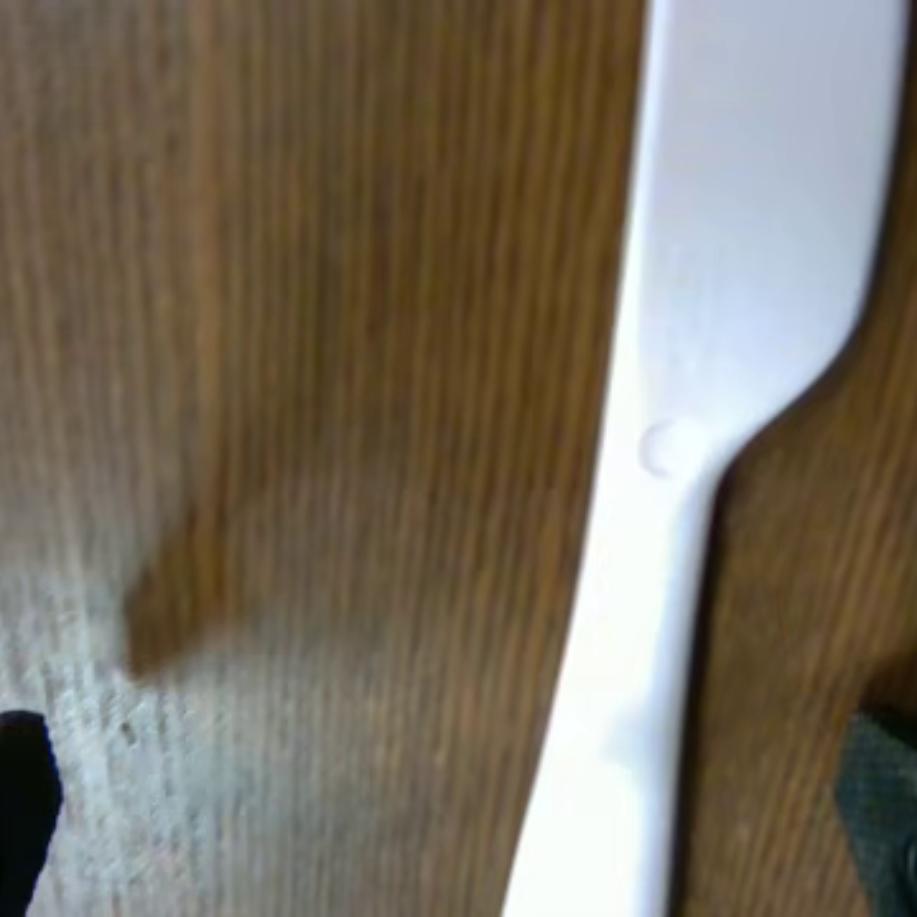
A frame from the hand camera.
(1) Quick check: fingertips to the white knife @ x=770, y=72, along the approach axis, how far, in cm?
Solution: About 1.2 centimeters
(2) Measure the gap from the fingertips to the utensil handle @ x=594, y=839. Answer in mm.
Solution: About 24 millimeters
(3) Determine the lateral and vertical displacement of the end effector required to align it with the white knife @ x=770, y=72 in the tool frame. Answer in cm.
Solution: 3.0 centimeters to the right / 7.1 centimeters up
